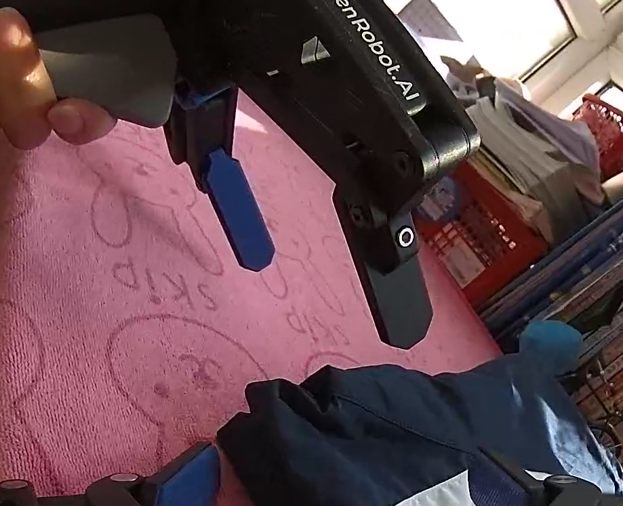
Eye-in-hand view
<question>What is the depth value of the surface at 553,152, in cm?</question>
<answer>Approximately 59.5 centimetres.</answer>
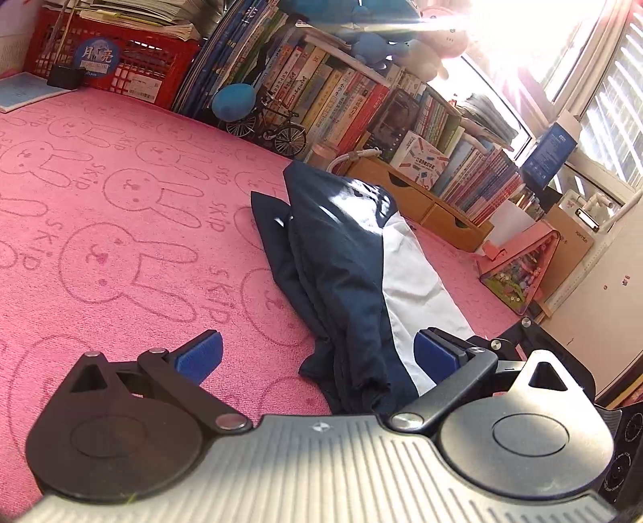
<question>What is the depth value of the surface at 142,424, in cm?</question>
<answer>Approximately 4.8 centimetres.</answer>
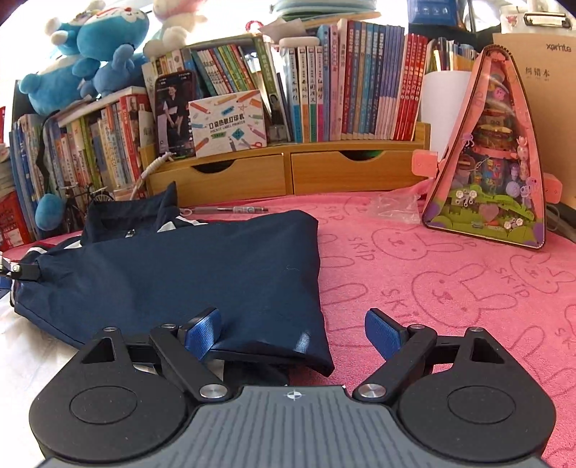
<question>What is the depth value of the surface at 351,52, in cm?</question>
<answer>Approximately 36.1 centimetres.</answer>
